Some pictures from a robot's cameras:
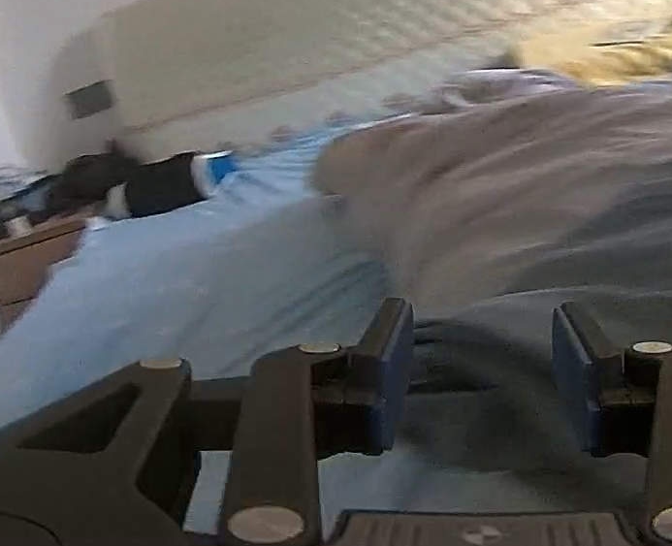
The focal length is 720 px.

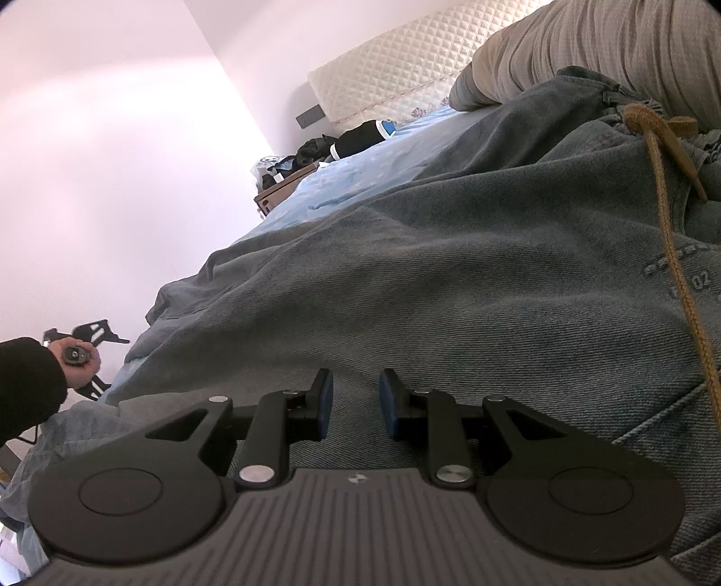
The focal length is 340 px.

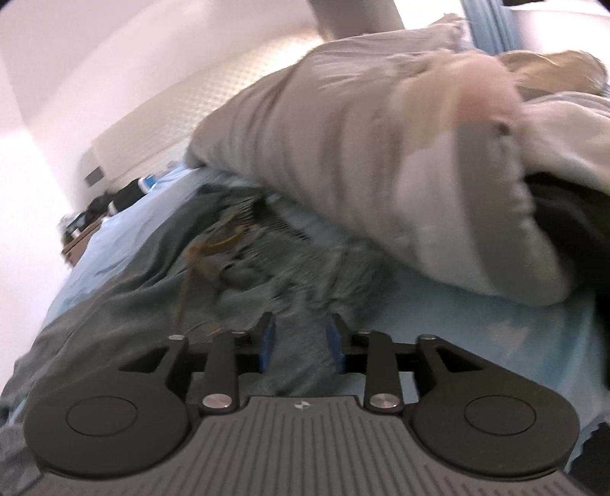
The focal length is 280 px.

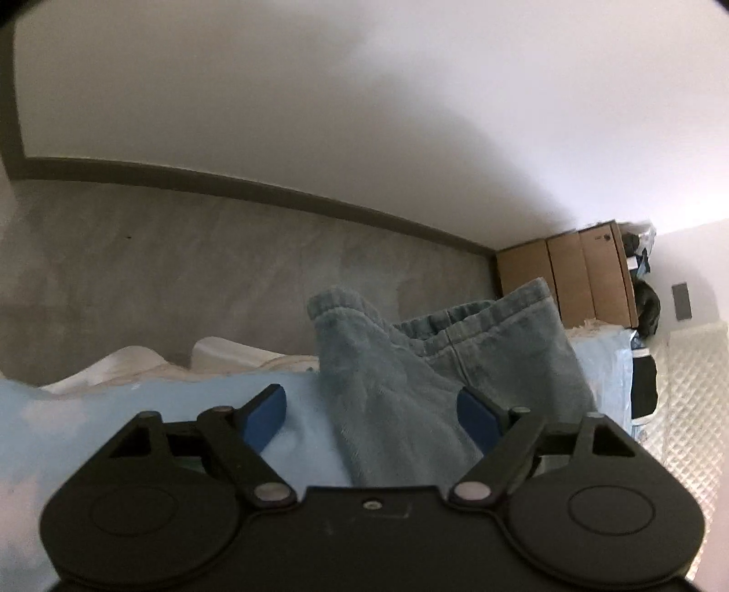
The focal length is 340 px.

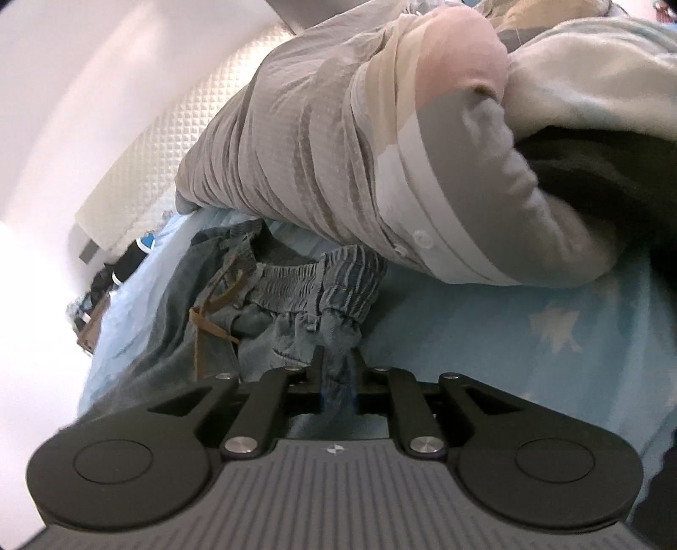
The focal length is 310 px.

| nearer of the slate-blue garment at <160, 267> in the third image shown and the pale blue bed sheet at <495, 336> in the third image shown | the pale blue bed sheet |
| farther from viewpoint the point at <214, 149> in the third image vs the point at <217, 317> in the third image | the point at <214, 149> in the third image |
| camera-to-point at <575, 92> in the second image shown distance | 0.21 m |
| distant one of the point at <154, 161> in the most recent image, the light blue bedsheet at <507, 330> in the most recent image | the point at <154, 161> in the most recent image |
